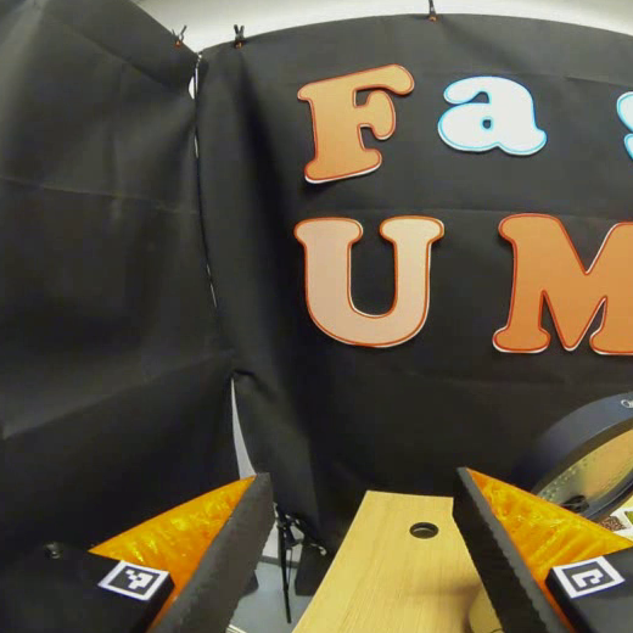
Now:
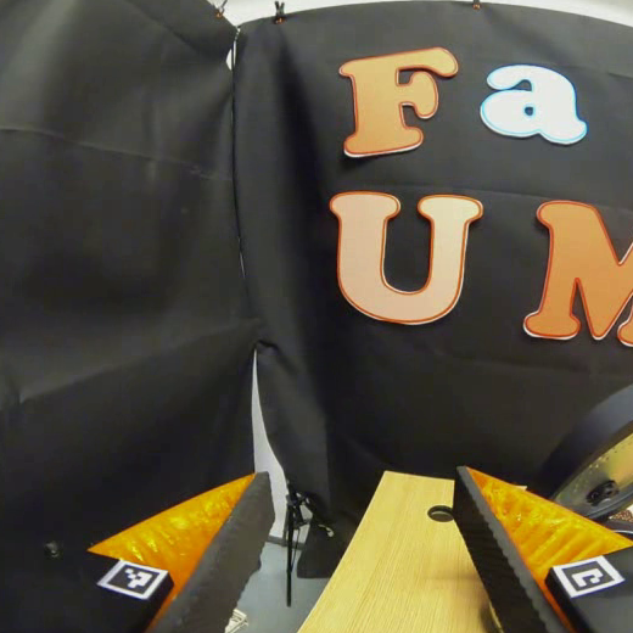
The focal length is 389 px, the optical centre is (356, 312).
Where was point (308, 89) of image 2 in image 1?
[269, 115]
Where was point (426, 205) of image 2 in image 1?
[388, 227]
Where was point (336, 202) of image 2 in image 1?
[300, 230]
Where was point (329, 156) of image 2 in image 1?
[291, 183]
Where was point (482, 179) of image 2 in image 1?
[443, 197]
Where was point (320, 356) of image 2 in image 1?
[297, 380]
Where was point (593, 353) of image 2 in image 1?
[566, 364]
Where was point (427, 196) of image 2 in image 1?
[389, 219]
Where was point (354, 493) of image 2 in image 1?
[341, 513]
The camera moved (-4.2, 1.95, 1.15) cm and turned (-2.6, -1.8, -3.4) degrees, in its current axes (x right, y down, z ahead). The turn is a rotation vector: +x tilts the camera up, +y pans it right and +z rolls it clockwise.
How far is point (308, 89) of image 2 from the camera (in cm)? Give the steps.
Same point in image 1: (269, 115)
Lens distortion: too large to triangulate
Depth by eye ≈ 83.1 cm
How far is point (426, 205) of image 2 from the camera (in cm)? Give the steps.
Same point in image 1: (388, 227)
Lens distortion: too large to triangulate
Depth by eye ≈ 78.8 cm
